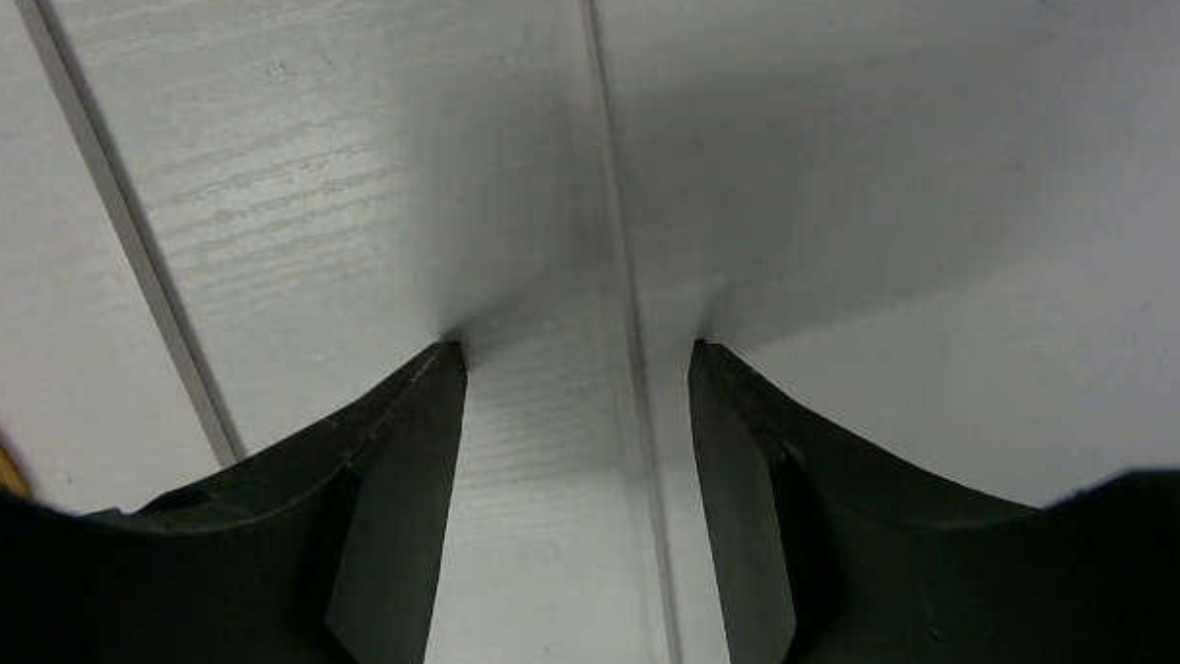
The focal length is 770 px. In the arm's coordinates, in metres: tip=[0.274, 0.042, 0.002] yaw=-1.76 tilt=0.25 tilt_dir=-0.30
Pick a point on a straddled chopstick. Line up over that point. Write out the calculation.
Straddled chopstick: pixel (623, 257)
Going straight down, the gripper lands at: (573, 357)
Offset right in the image: about 0.010 m
Offset up in the image: about 0.023 m
Image right, in the arm's axes = (cos(yaw), sin(yaw)) = (cos(-1.76), sin(-1.76)) = (-0.188, -0.982)
Image up, in the arm's axes = (-sin(yaw), cos(yaw)) = (0.982, -0.188)
Move = offset right * image right + offset up * image up = 0.010 * (-0.188, -0.982) + 0.023 * (0.982, -0.188) = (0.021, -0.014) m
New position = tip + move = (0.274, 0.042) + (0.021, -0.014) = (0.295, 0.028) m
Distance to move = sqrt(0.021^2 + (-0.014)^2) = 0.025 m
Lined up before moving (within 0.02 m)? 0.025 >= 0.02, so no
